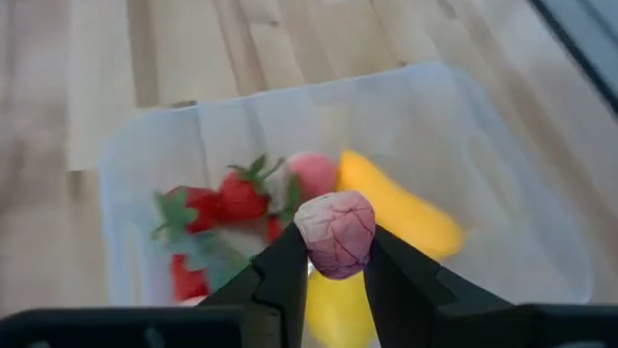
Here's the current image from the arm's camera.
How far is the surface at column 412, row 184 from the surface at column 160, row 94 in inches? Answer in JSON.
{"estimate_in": 7.9}
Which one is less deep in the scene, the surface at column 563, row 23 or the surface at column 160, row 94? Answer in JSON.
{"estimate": "surface at column 160, row 94"}
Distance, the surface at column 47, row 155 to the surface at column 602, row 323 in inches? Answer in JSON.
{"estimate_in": 10.9}
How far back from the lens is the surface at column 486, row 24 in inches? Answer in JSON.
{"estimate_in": 13.7}
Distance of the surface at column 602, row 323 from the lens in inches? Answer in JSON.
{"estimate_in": 1.4}
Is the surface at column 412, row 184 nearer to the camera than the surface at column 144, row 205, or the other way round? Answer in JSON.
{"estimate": "surface at column 144, row 205"}
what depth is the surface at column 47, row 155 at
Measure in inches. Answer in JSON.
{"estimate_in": 8.7}
